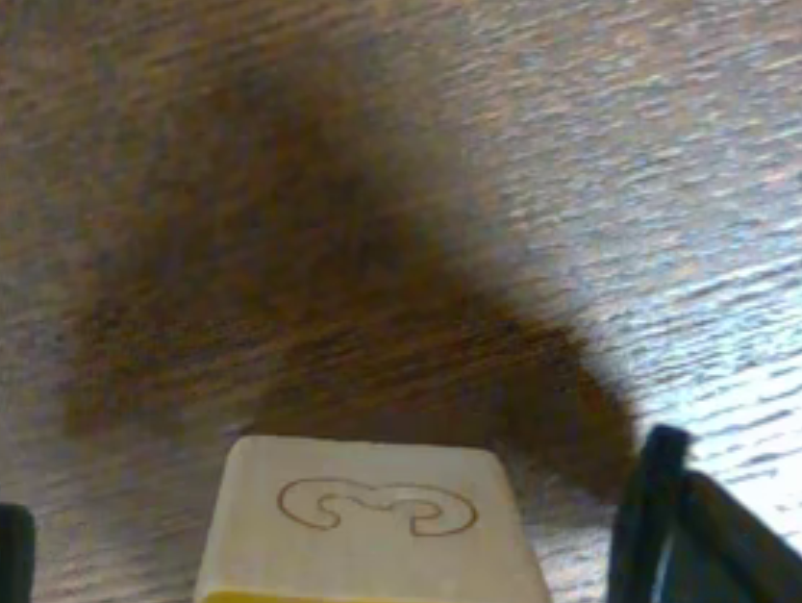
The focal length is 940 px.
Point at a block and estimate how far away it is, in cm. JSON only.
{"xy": [370, 598], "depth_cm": 7.5}
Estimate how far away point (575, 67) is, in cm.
9.7
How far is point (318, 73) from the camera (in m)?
0.10
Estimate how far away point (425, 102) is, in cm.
9.8
